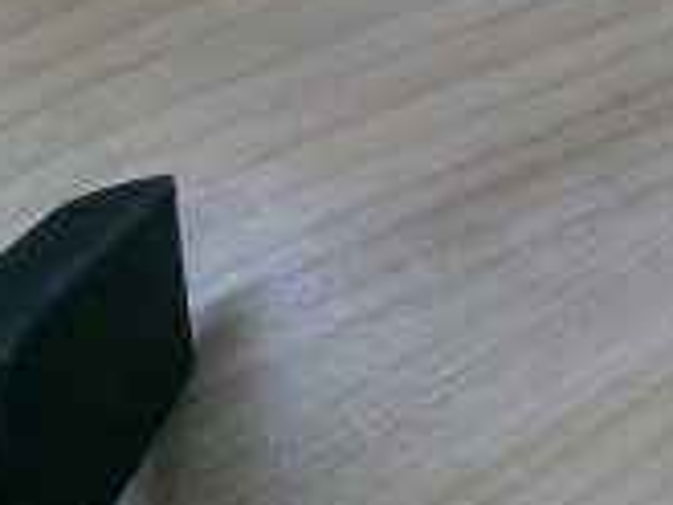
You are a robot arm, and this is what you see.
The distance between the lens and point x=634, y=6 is 16.4 cm.
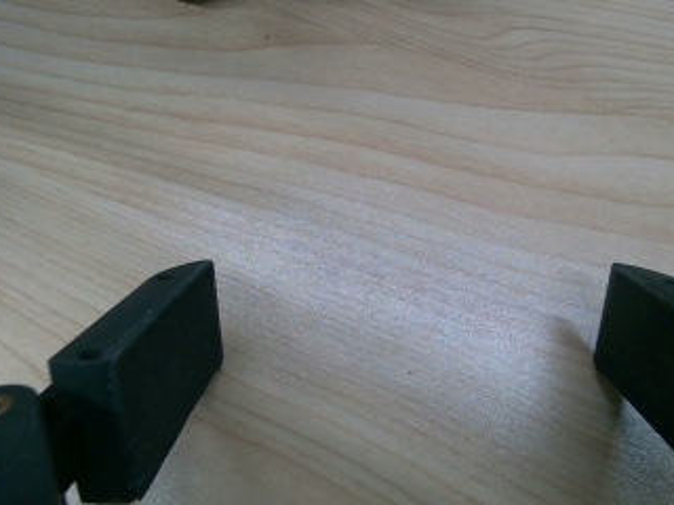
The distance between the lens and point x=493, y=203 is 8.7 cm.
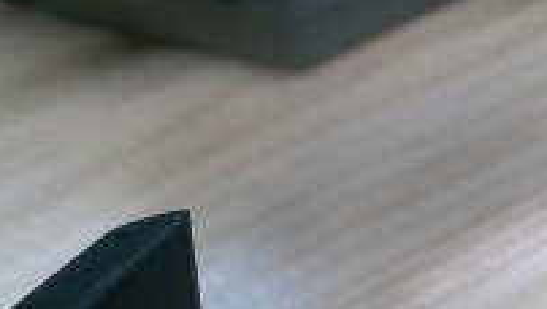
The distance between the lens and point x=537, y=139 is 18.9 cm.
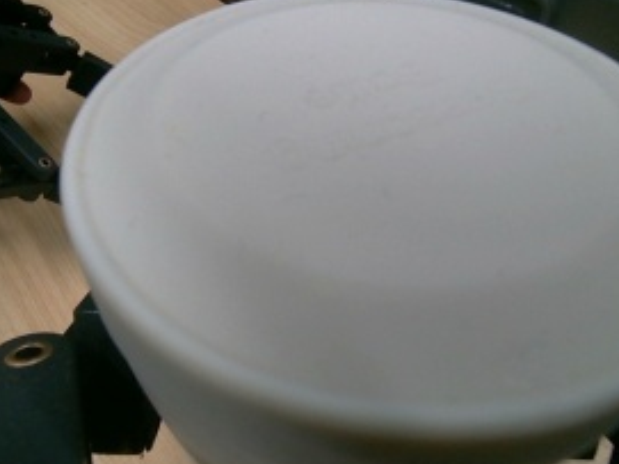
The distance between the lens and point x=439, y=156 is 6.7 cm.
